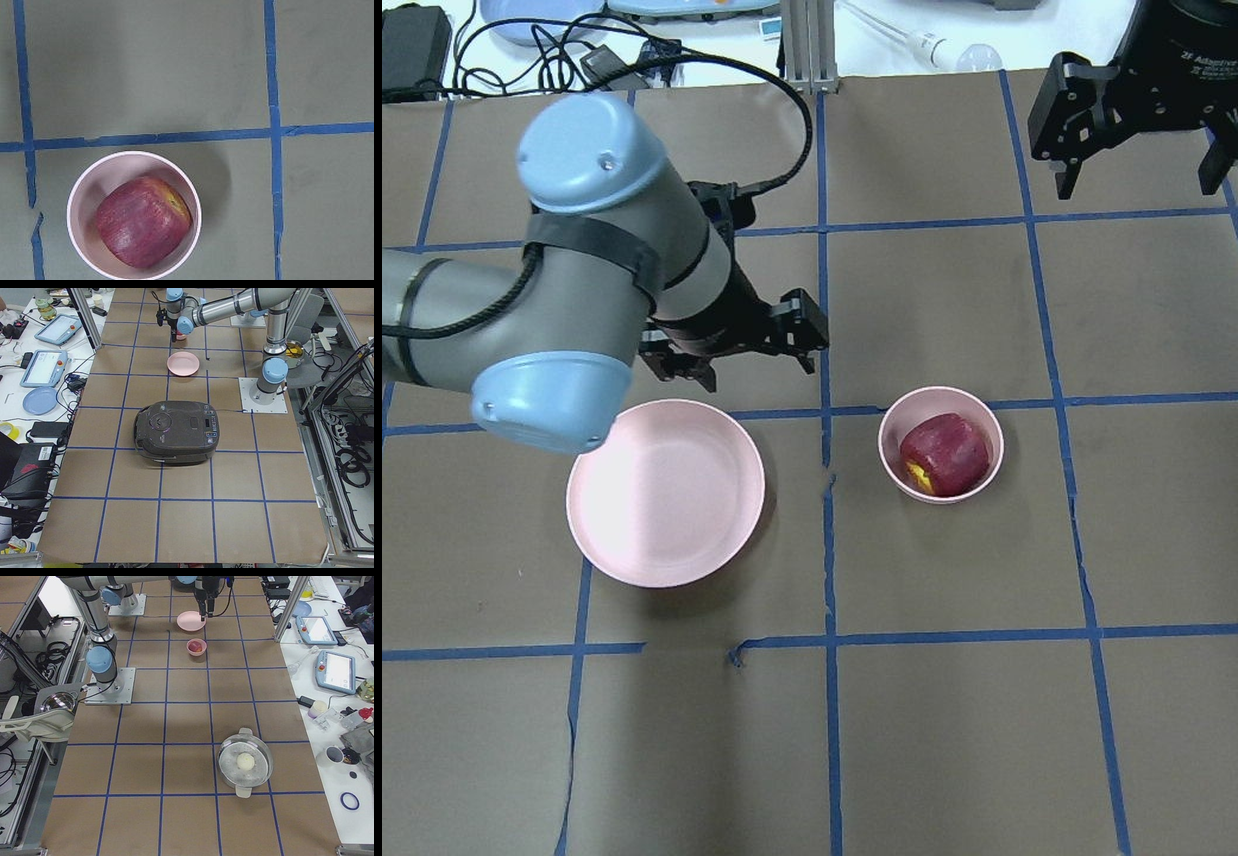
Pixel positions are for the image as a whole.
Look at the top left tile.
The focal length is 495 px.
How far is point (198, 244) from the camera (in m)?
0.507
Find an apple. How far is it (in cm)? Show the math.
Position in the image: (142, 222)
Edge pixels: (111, 252), (174, 189)
Apparent size = sqrt((174 - 111)^2 + (252 - 189)^2) = 89 px
Real size: about 8.1 cm
Depth = focal length * real size / apparent size = 495 * 8.1 / 89 = 45.1 cm
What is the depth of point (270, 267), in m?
0.509
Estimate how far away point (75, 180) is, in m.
0.498
